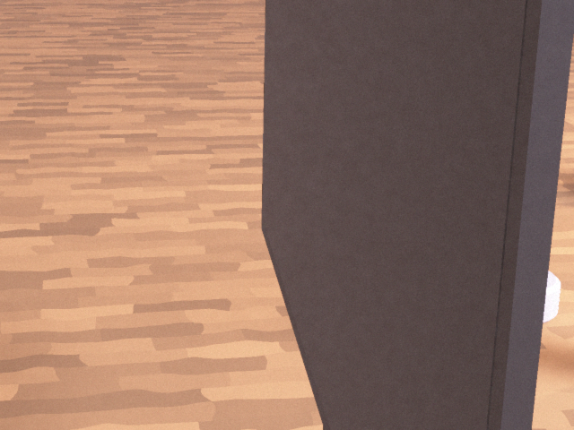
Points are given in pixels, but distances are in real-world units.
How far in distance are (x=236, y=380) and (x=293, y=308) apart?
0.253 m

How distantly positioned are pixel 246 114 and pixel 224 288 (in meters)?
0.760

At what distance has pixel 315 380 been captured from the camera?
0.572m

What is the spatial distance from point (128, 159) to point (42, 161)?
0.117 metres

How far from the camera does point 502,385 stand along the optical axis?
0.268m

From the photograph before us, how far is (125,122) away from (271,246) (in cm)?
100.2

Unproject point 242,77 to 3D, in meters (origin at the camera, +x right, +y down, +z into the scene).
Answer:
(-0.085, -0.264, 2.094)

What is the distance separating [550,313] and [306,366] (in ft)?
1.522

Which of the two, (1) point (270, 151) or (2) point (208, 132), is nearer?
(1) point (270, 151)

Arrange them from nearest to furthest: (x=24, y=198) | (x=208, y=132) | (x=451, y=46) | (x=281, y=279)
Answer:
(x=451, y=46) → (x=281, y=279) → (x=24, y=198) → (x=208, y=132)

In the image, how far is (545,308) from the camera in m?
1.003

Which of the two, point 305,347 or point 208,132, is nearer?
point 305,347

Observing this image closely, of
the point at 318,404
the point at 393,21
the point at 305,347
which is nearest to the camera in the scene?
the point at 393,21

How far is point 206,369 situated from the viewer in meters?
0.907

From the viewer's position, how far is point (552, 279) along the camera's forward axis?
40.39 inches

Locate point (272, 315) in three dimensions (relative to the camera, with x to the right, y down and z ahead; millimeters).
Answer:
(-14, 94, 1016)

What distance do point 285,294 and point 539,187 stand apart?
1.482ft

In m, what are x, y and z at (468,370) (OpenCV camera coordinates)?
(0.049, 0.042, 0.295)

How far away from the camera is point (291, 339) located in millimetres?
968

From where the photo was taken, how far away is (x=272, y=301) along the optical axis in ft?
3.439

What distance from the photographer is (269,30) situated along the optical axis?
758 millimetres

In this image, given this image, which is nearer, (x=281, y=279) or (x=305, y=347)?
(x=305, y=347)

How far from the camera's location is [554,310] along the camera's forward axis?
3.329 feet
